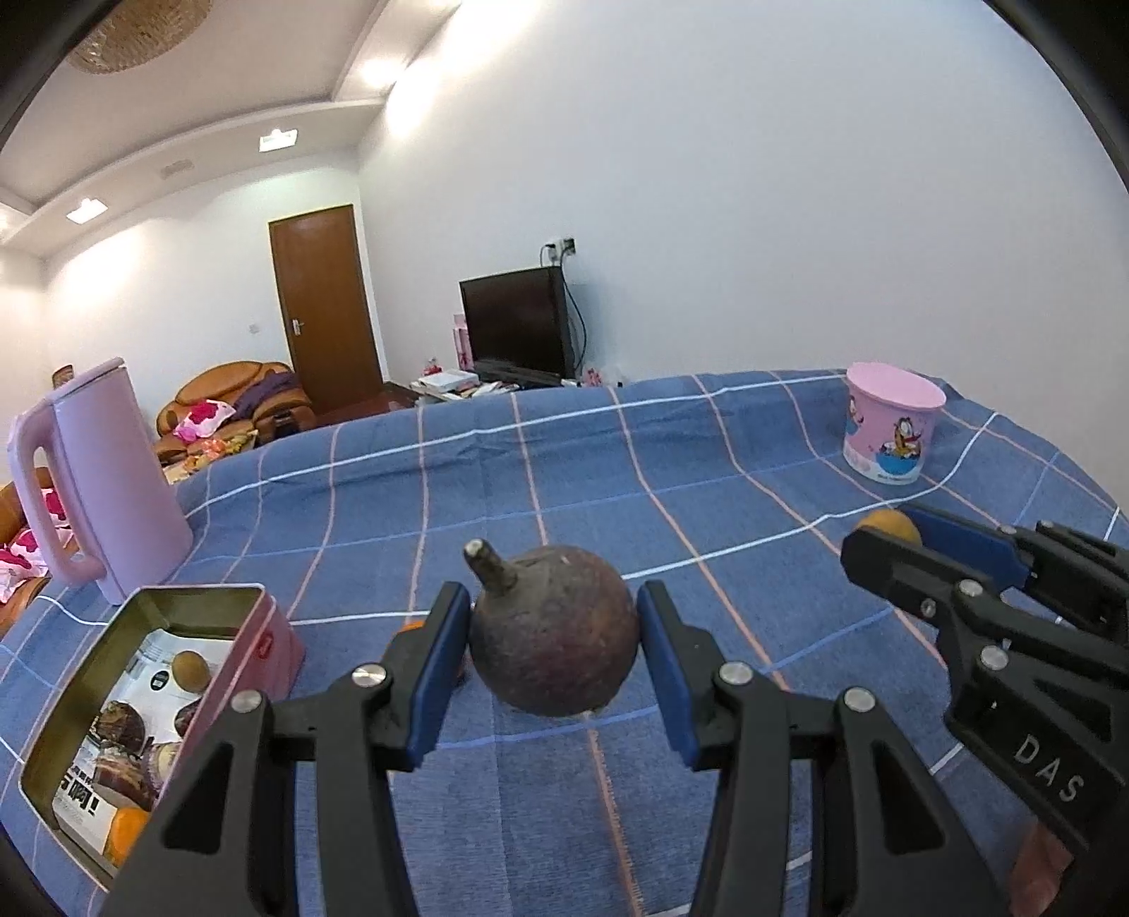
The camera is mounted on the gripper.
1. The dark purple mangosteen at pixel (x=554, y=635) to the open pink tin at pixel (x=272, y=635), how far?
178 millimetres
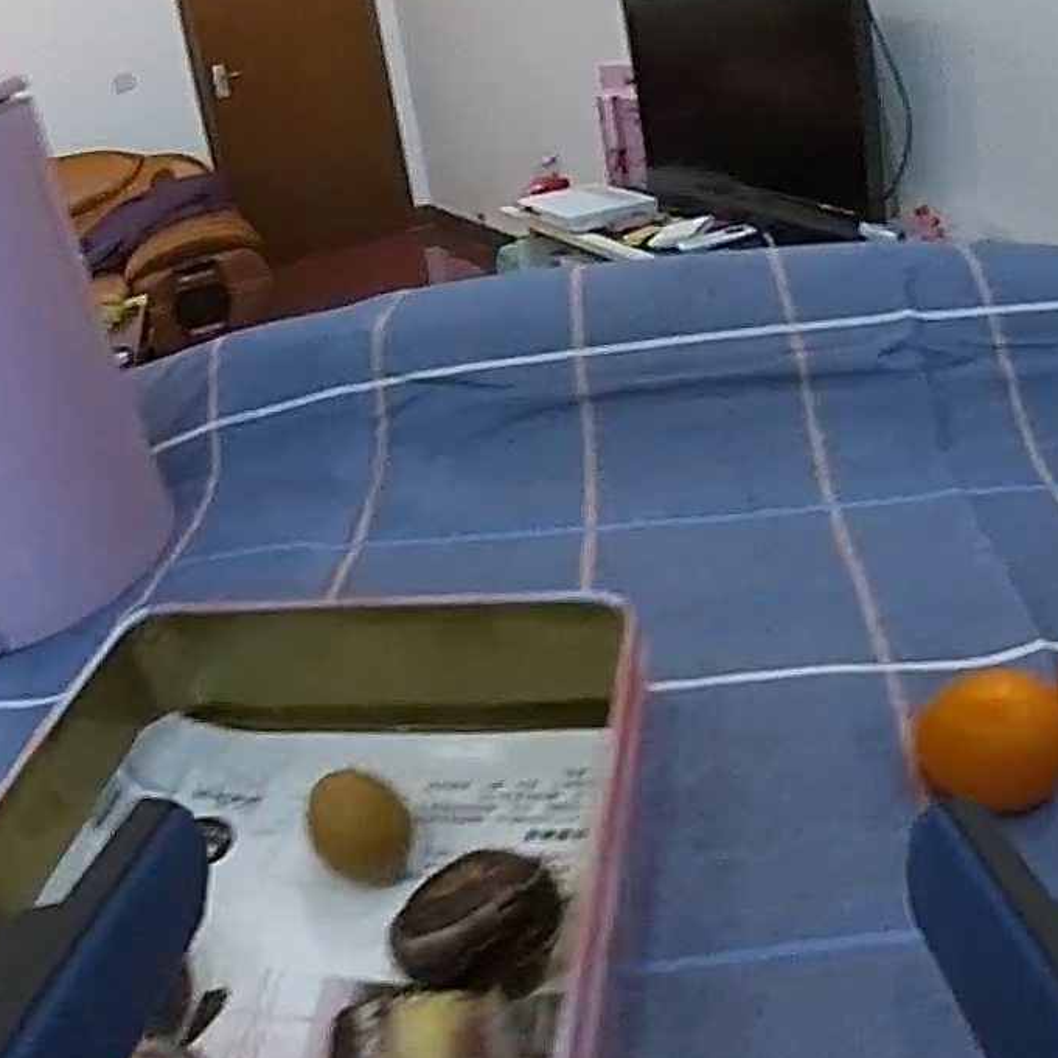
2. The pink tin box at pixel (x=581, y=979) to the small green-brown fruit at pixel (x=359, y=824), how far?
90 millimetres
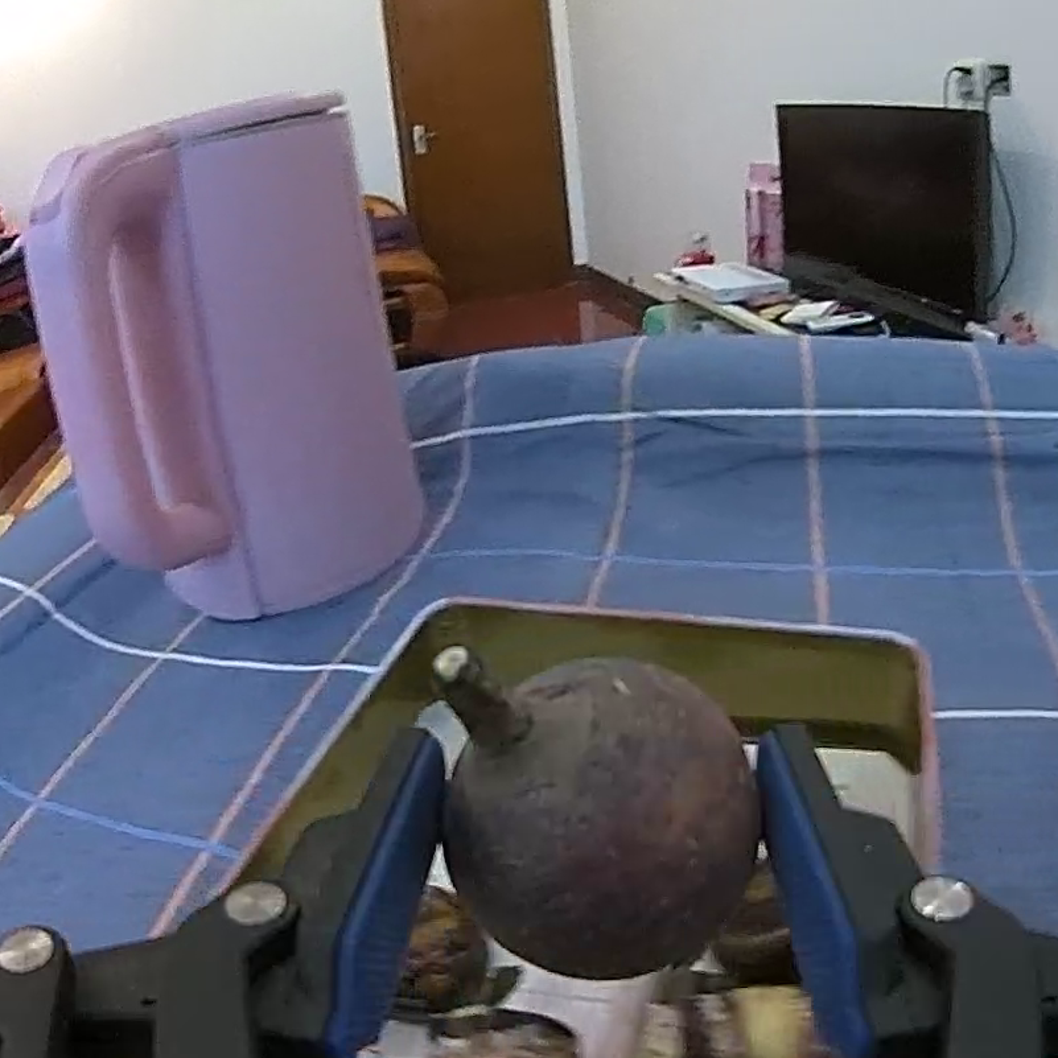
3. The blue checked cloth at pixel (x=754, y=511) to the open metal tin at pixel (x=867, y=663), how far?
152 millimetres
